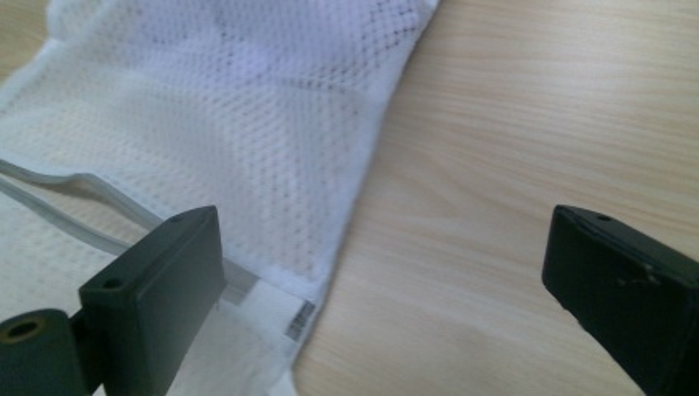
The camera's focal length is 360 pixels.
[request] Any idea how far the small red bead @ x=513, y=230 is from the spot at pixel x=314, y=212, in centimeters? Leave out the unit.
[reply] small red bead not found
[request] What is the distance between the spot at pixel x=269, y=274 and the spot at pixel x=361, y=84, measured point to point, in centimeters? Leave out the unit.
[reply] 11
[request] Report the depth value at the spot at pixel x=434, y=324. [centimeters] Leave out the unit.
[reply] 16
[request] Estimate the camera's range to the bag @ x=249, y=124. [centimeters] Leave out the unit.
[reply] 20
